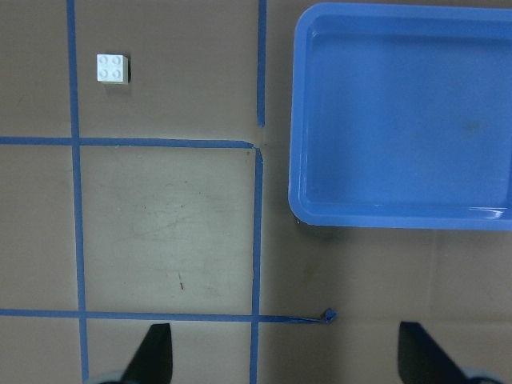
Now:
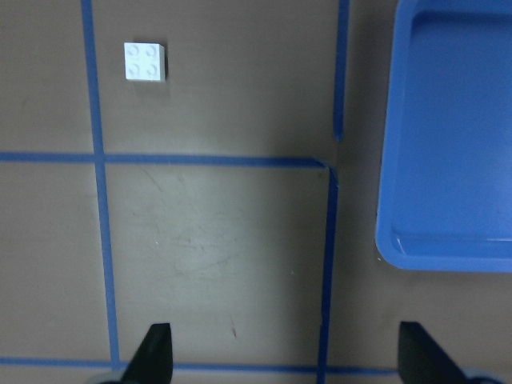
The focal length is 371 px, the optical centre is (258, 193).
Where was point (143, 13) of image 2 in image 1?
[112, 33]
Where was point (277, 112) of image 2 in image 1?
[212, 106]
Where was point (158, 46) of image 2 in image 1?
[122, 56]
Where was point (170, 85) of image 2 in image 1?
[131, 86]
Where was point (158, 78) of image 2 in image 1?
[122, 80]
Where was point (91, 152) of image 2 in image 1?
[69, 136]
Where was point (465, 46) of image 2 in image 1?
[349, 57]
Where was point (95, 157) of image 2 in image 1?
[72, 140]
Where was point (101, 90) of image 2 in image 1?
[79, 89]
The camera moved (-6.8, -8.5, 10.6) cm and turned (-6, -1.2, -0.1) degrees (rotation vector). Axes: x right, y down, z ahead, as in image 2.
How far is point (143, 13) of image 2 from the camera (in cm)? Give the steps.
Match in image 1: (112, 33)
Lens distortion: small
With the camera's turn undone = (112, 33) rotated by (6, 1.2, 0.1) degrees = (114, -14)
Disparity in x = 114 − 143 = -29 px
Pixels from centre = 114 − 258 = -144 px
Depth = (focal length × move right − pixels from centre × move ahead) / disparity = (371 × (-6.8) − (-144) × 10.6) / (-29) = (-2522.8 − (-1526.4)) / (-29) = -996.4 / (-29) = 34.4 cm
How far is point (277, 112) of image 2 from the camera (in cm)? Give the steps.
Match in image 1: (212, 106)
Lens distortion: small
With the camera's turn undone = (212, 106) rotated by (6, 1.2, 0.1) degrees = (219, 64)
Disparity in x = 219 − 277 = -58 px
Pixels from centre = 219 − 258 = -39 px
Depth = (focal length × move right − pixels from centre × move ahead) / disparity = (371 × (-6.8) − (-39) × 10.6) / (-58) = (-2522.8 − (-413.4)) / (-58) = -2109.4 / (-58) = 36.4 cm
